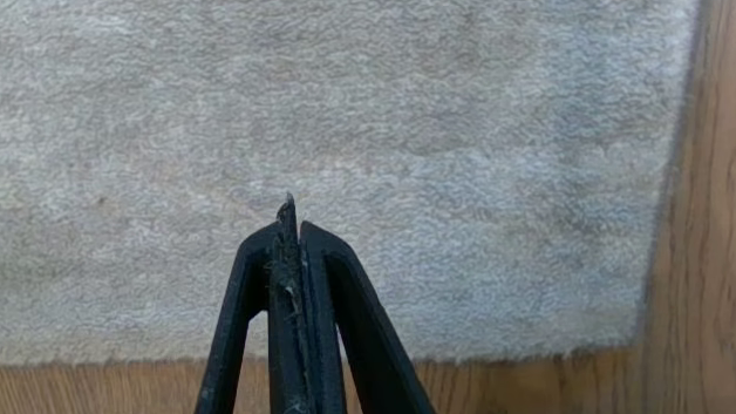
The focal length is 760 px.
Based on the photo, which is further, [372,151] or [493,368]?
[493,368]

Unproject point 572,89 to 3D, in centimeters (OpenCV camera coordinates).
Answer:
(11.2, -6.4, 46.9)

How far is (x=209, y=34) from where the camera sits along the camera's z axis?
1.435 feet

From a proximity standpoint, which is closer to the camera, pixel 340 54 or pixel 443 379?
pixel 340 54

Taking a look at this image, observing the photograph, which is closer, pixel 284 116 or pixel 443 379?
pixel 284 116

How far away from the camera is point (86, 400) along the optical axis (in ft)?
1.623

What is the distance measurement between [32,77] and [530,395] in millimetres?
382

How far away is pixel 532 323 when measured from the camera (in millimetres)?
495

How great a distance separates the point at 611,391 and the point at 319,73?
292 millimetres

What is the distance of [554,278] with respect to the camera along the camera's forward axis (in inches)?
19.35

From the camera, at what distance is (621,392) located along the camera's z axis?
54.3cm

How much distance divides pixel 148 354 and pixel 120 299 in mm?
43

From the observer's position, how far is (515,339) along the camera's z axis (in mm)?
495

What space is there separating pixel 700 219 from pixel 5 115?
429 mm

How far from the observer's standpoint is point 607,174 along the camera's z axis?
483mm

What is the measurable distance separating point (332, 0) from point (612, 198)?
0.202 meters

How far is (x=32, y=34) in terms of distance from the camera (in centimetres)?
42.3

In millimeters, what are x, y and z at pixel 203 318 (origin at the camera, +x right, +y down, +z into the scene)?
(-106, 72, 479)

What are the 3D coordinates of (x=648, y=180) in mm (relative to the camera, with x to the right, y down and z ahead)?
(161, -13, 489)

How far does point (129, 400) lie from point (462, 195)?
259 mm

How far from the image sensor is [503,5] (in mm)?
454
